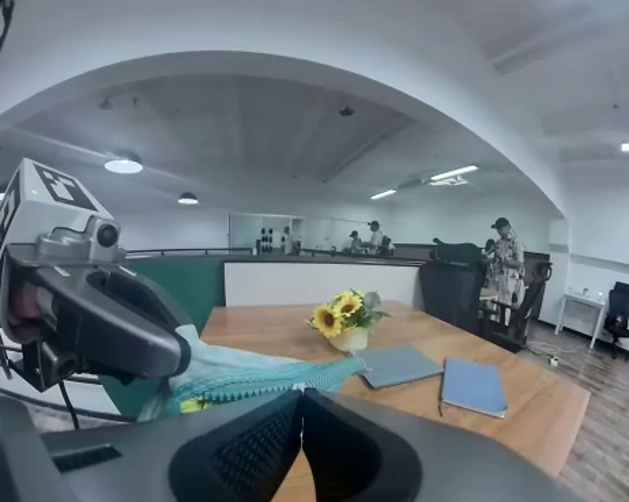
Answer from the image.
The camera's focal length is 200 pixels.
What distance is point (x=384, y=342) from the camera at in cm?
60.7cm
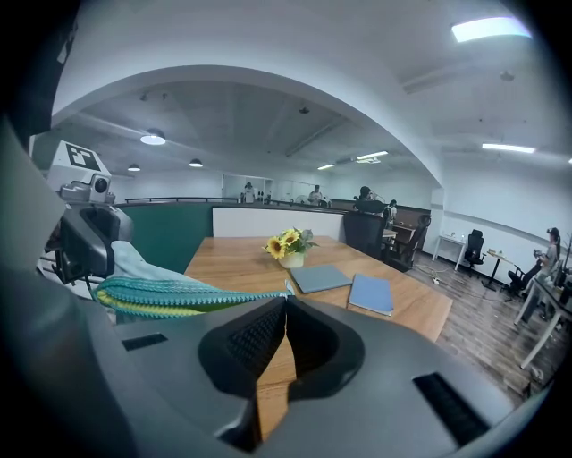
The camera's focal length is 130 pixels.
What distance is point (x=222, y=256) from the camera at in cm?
62.4cm
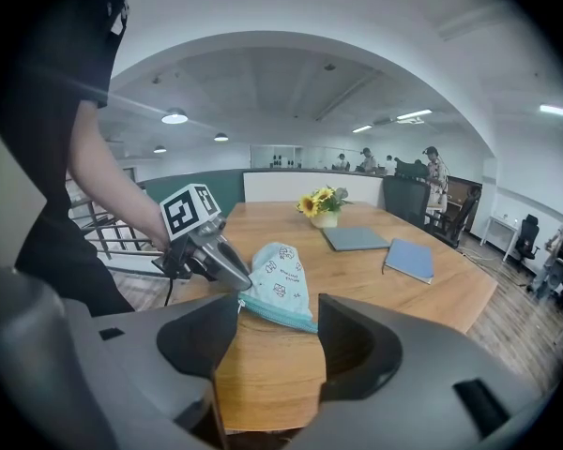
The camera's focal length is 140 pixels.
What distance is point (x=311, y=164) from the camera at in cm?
456.0cm
